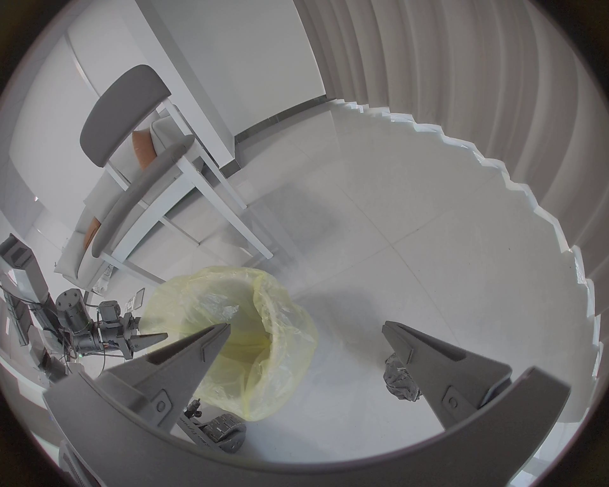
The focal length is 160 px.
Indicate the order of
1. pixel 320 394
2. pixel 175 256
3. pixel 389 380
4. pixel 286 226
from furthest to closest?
pixel 175 256 → pixel 286 226 → pixel 320 394 → pixel 389 380

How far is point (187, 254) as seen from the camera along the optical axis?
2.642 feet

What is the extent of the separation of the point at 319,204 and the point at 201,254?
636mm

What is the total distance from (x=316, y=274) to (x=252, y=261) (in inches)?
10.31

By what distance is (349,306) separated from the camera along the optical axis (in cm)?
42.2

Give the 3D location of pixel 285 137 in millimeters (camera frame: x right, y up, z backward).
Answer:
(-155, 882, -1210)

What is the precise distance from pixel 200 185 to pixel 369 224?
1.668ft

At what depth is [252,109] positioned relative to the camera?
1.35 meters

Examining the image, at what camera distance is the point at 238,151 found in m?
1.43

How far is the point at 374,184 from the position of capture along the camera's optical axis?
2.040 ft

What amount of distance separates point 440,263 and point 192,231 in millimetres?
1222

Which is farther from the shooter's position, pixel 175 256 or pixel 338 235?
pixel 175 256

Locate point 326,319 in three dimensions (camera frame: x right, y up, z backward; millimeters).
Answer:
(61, -206, -424)

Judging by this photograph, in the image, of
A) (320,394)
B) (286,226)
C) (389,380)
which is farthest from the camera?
(286,226)

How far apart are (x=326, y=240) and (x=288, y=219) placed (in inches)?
8.09

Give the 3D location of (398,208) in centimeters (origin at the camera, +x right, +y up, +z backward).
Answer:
(33.4, 12.8, -52.8)

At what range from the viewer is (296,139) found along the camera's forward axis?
1.11m

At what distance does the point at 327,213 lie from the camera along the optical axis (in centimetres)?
61.9

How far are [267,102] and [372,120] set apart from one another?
1104 mm

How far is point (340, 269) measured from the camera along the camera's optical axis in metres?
0.49

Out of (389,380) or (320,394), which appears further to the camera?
(320,394)

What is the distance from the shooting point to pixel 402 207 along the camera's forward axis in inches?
20.60
